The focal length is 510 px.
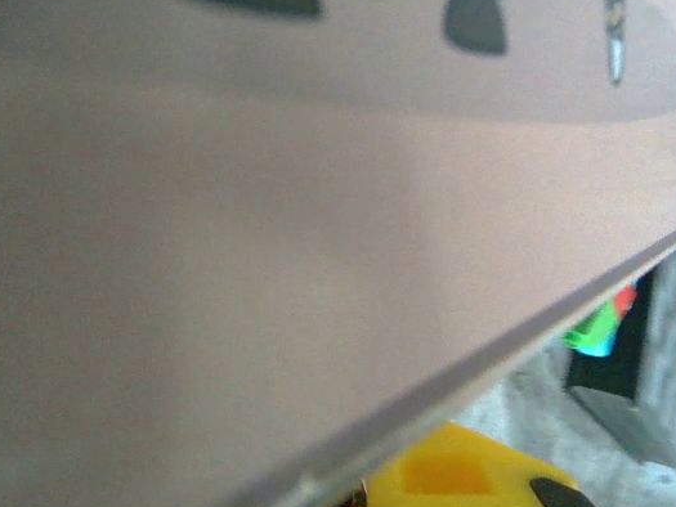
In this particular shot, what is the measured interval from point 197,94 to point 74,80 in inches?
0.63

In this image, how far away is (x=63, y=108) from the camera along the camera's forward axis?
0.060 metres

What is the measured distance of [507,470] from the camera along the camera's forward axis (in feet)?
0.214

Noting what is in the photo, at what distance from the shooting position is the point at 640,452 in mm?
546

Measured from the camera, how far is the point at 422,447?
73 millimetres

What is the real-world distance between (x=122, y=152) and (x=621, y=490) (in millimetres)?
635

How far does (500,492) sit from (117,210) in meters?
0.058

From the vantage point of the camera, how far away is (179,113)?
6.8 cm

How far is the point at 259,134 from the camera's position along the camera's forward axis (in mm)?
75

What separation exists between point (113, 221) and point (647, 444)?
577 millimetres

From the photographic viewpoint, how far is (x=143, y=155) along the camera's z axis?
0.213 ft

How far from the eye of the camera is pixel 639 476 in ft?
2.066

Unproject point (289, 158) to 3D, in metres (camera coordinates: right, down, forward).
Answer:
(-0.008, -0.015, 0.078)

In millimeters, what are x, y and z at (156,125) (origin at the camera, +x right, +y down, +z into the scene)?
(-24, -17, 66)
